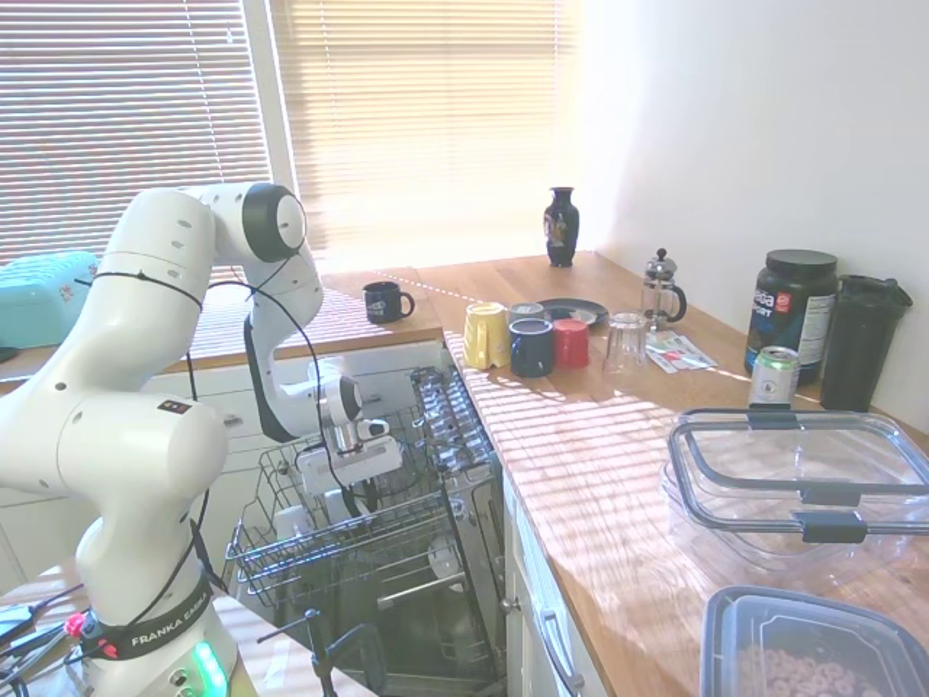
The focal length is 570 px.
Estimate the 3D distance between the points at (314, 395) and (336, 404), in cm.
4.1
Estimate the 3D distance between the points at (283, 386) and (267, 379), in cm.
6.8
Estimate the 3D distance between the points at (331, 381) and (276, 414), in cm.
11.0
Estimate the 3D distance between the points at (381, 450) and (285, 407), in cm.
24.1
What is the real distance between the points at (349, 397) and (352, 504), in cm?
25.6
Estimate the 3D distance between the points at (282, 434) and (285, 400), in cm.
6.3
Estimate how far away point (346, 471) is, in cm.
112.4
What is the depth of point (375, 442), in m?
1.146
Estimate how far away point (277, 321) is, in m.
0.886
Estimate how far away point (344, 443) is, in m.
1.100
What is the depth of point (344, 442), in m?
1.100
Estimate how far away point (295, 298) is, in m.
0.867
